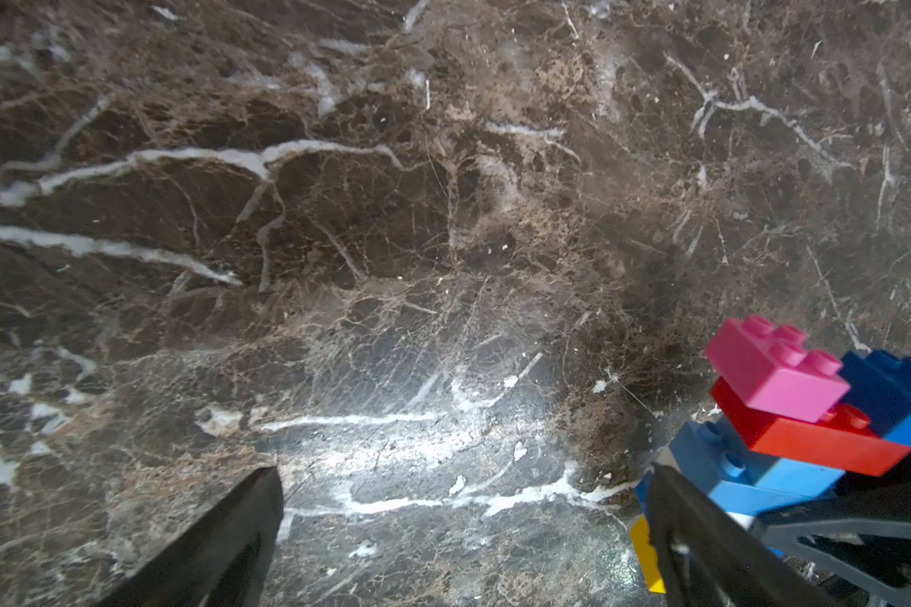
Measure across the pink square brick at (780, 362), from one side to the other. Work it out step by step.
True span: about 3.7 cm
Edges: (747, 406), (804, 333)
Span in the image = sqrt((804 - 747)^2 + (406 - 333)^2) = 93 px
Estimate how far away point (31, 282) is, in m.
0.130
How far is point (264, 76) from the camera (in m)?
0.150
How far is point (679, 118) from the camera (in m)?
0.235
